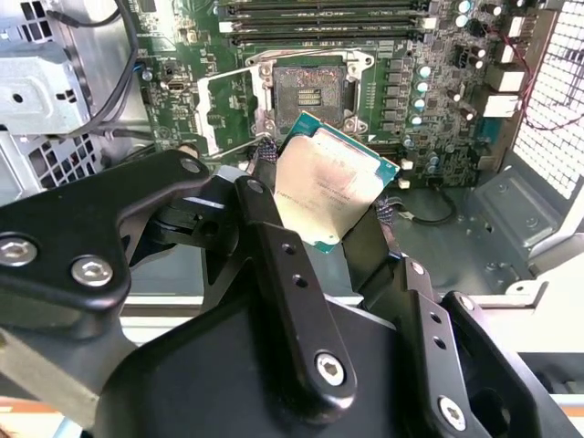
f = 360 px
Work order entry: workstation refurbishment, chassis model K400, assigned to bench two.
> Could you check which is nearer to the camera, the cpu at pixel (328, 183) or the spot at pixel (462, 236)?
cpu at pixel (328, 183)
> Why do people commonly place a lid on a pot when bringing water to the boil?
A lid traps heat and steam, so the water boils sooner.
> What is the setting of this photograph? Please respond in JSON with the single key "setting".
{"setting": "inside an open computer case"}
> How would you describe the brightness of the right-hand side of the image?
The right-hand side is very bright, with some areas appearing washed out.
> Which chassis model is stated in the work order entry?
Model K400
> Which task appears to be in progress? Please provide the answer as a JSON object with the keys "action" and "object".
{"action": "installing or removing", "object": "computer processor"}
